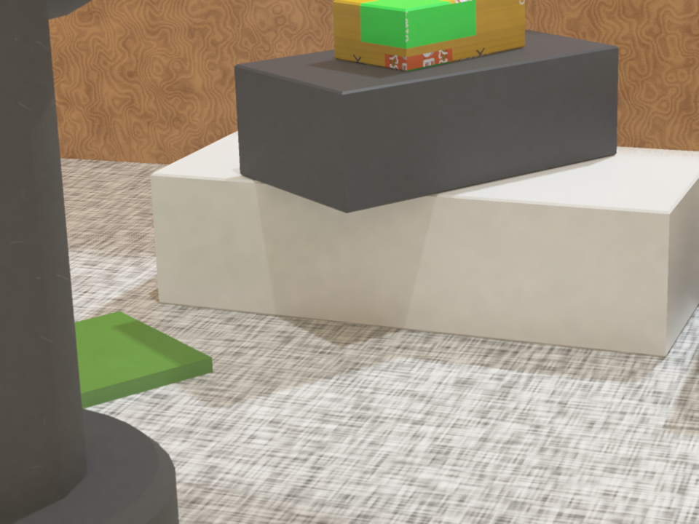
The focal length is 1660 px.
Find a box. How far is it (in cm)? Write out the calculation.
Pixel: (424, 121)
Endpoints: (238, 142), (616, 102)
Size in pixels = √((616 - 238)² + (142 - 102)²) = 380 px
Real size ≈ 14.2 cm
Distance from the camera = focal length · real size / size in pixels = 1660 · 14.2 / 380 = 62.0 cm
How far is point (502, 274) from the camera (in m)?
0.579
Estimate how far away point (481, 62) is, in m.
0.590
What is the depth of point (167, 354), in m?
0.568
